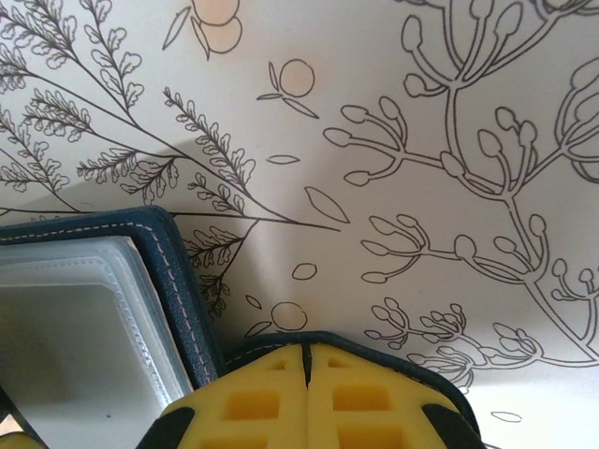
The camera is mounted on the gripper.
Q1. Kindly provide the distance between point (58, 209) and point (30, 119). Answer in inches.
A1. The straight-line distance between point (58, 209) and point (30, 119) is 0.9 inches.

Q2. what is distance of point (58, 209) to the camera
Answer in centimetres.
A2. In camera coordinates, point (58, 209) has a depth of 9.2 centimetres.

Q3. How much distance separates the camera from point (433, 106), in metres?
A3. Relative to the camera, point (433, 106) sits at a depth of 0.066 metres.

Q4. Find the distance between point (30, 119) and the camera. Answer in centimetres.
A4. From the lens, point (30, 119) is about 8.4 centimetres away.

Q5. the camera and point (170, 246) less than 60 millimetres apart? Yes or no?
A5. no

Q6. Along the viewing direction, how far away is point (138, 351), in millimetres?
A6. The distance between the lens and point (138, 351) is 88 millimetres.

